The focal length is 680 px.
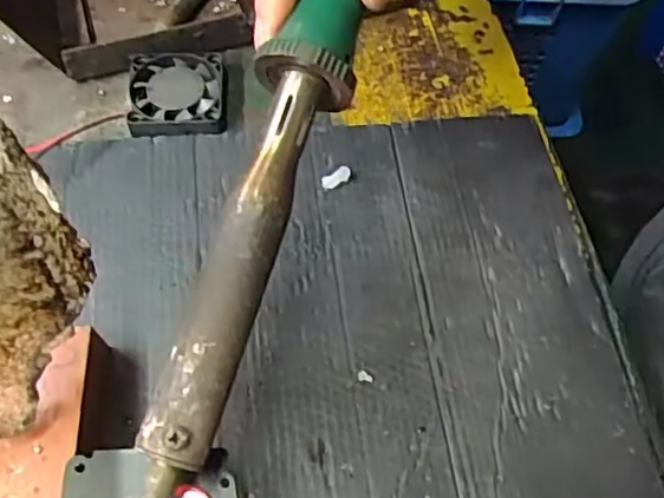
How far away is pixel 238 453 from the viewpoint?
0.751ft

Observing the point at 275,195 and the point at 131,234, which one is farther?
the point at 131,234

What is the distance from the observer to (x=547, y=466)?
226 mm

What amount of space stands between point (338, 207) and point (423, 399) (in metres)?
0.083

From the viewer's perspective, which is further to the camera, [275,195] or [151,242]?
[151,242]

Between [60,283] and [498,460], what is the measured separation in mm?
151

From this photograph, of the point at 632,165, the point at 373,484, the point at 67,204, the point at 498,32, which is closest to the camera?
the point at 373,484

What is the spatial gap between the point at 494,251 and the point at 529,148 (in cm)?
5.5

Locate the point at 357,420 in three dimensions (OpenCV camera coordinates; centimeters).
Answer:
(0.9, 5.9, 23.4)

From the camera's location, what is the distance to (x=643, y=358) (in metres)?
0.334

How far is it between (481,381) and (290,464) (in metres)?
0.073

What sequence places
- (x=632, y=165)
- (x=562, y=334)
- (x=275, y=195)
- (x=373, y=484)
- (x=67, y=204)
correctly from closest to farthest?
(x=275, y=195), (x=373, y=484), (x=562, y=334), (x=67, y=204), (x=632, y=165)

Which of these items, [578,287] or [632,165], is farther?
[632,165]

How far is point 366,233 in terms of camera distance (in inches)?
10.51

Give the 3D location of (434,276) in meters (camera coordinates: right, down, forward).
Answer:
(0.039, 0.011, 0.259)

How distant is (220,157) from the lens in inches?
11.18

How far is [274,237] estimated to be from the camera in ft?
0.656

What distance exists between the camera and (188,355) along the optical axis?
0.616 ft

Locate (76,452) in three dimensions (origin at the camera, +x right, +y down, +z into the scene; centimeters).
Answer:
(-7.8, 6.2, 20.5)

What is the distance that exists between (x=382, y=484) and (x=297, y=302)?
71 mm

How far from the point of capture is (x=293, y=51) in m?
0.202

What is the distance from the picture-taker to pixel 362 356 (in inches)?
9.61

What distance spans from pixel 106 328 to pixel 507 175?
16.9 centimetres
